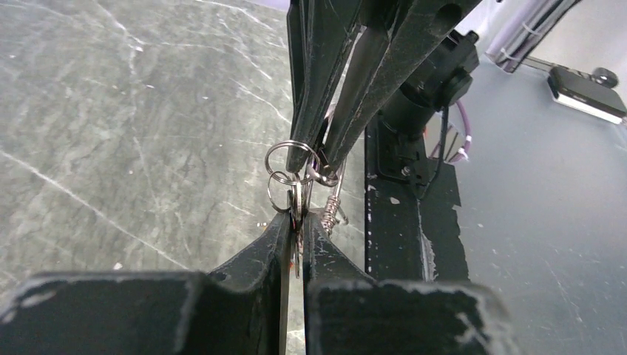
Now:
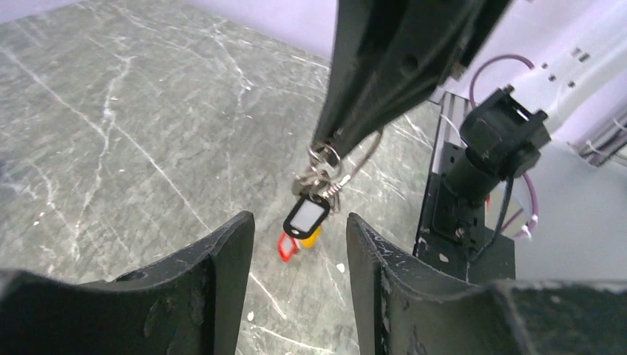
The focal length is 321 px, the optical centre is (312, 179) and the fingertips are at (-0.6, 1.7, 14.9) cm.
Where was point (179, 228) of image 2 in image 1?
[99, 248]
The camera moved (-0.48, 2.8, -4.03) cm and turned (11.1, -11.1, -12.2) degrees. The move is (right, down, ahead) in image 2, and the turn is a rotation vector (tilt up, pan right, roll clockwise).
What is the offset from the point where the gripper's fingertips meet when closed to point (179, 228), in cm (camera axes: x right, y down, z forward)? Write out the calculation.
In image 1: (99, 248)
Lens distortion: small
Corrected for the turn = (99, 248) rotated by (-11.1, 11.1, 12.2) degrees = (157, 266)
Parallax in y = 266 - 228 = 38 px
Pixels from centre = 266 - 179 = 87 px
Depth = (focal length * move down - pixels from centre * move ahead) / parallax = (321 * 2.8 - 87 * (-4.03)) / 38 = (898.8 - (-350.61)) / 38 = 1249.41 / 38 = 32.9 cm
Right of the camera: about -13.8 cm
Down from the camera: about 5.1 cm
From the fingertips = (right, down, depth) - fingertips = (-13.8, 5.1, 32.9) - (-0.6, 1.7, 14.9) = (-13.2, 3.4, 18.0) cm
Between the fingers? no
